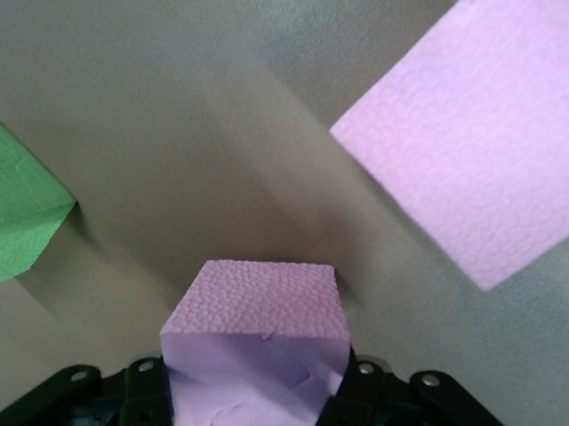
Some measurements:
**Question:** How far back from the lens is the green cube @ [21, 214]?
**Answer:** approximately 153 millimeters

**Question:** Is it the surface at [149, 201] or the surface at [459, 185] that's closer to the camera?
**Answer:** the surface at [459, 185]

**Question:** The pink block @ [253, 341] or the surface at [372, 343], which one's closer?
**Answer:** the pink block @ [253, 341]

